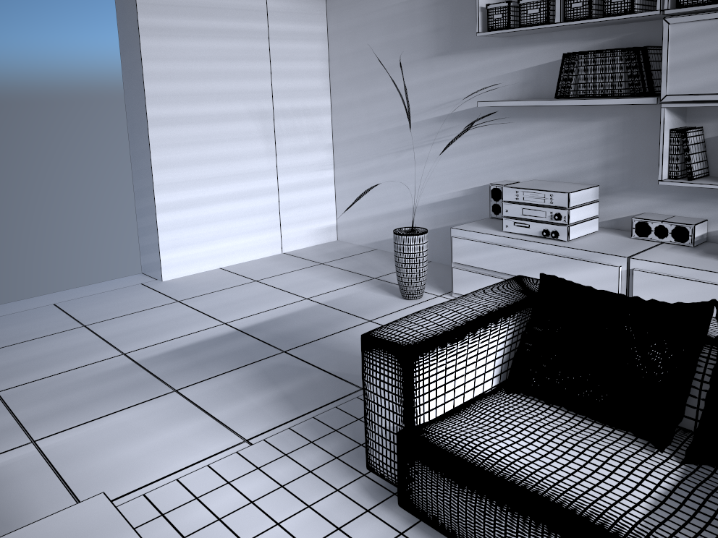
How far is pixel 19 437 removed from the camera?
2636 mm

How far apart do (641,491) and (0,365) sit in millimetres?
3050

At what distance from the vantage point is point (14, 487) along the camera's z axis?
2313 millimetres

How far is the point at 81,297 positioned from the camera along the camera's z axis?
14.5 ft

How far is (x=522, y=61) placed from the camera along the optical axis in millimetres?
3950

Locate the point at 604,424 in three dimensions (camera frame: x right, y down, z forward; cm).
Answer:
(73, 46, 197)

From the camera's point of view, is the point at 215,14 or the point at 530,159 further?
the point at 215,14

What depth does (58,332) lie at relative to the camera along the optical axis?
12.4ft

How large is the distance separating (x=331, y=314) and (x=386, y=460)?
1831mm

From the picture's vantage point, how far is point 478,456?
1813mm

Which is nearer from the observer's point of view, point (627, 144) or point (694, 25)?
point (694, 25)

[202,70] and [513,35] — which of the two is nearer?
[513,35]

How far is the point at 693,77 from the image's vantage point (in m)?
2.96

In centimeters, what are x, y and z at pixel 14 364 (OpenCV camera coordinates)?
(-177, 49, 334)

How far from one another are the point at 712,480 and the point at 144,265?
413 centimetres

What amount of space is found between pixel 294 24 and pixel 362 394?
3.38m

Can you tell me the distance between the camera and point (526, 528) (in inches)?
64.4

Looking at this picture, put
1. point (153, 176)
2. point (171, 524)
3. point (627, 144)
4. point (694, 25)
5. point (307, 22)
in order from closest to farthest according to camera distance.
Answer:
point (171, 524) < point (694, 25) < point (627, 144) < point (153, 176) < point (307, 22)

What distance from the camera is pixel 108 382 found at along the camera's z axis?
10.2 feet

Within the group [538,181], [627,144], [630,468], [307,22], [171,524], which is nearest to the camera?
[630,468]

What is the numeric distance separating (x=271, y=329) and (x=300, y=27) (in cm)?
271

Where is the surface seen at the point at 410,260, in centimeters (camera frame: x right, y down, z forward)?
(32, -5, 394)

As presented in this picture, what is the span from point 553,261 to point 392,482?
1794 millimetres
